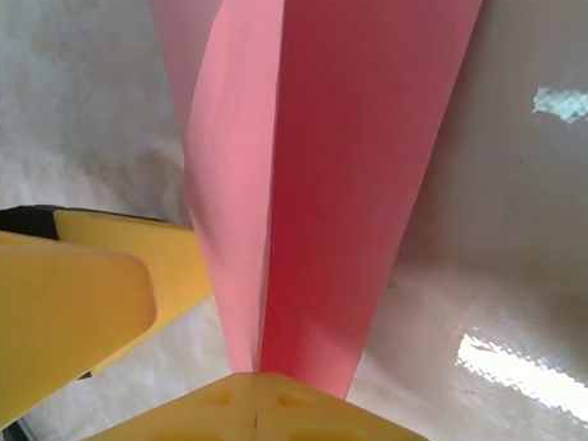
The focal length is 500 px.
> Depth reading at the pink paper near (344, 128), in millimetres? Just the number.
102
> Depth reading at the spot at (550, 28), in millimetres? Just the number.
86
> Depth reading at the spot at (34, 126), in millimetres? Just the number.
266
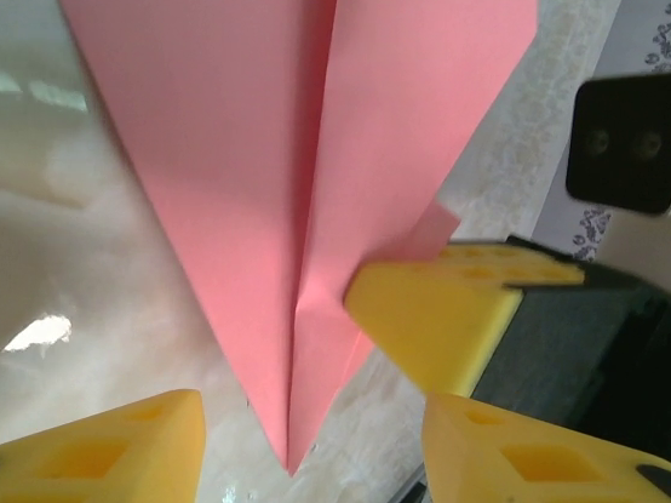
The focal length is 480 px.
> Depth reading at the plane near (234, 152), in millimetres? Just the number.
111
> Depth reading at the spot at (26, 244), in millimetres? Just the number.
84
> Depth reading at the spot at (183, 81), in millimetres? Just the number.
98
